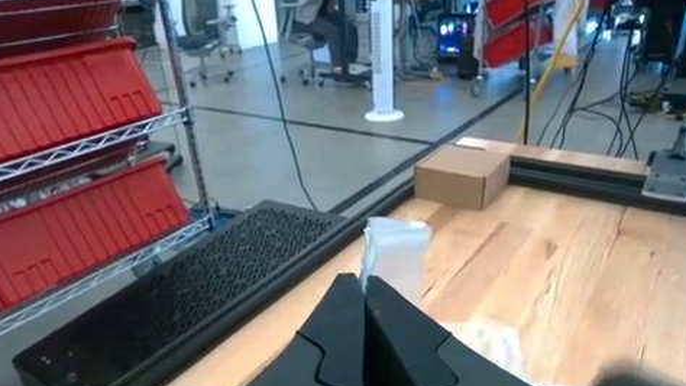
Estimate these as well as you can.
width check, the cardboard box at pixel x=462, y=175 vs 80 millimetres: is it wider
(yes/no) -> Yes
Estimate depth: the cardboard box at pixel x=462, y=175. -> 65.1 centimetres
